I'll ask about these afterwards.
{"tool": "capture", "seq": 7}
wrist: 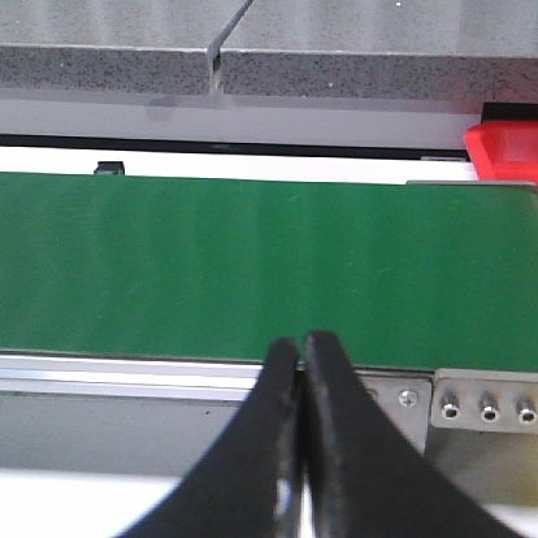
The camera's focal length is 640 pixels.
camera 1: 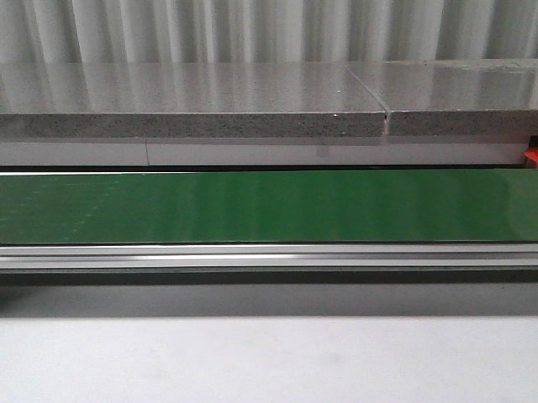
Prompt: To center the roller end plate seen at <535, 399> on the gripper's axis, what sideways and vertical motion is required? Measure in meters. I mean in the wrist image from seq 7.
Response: Right: 0.086 metres; down: 0.080 metres

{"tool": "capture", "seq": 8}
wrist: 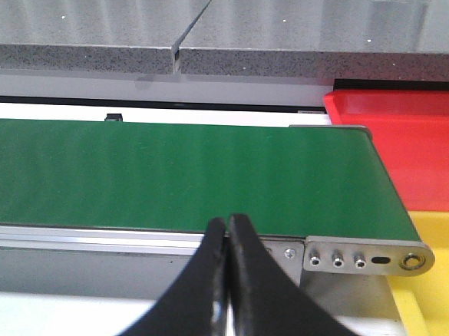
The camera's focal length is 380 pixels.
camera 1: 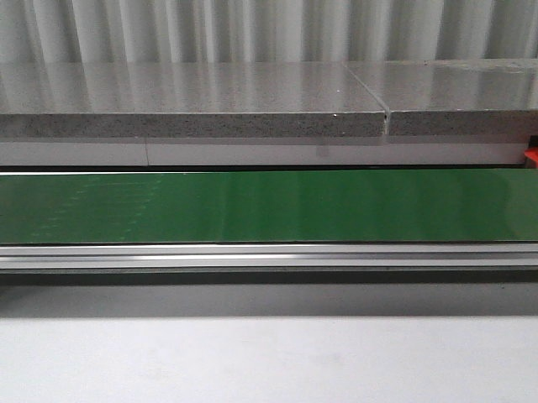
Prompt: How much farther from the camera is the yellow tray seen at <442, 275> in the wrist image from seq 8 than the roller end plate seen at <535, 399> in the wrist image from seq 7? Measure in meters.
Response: 0.061 metres

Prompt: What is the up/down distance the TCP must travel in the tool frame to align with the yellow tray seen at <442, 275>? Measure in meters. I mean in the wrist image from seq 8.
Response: Down: 0.134 metres

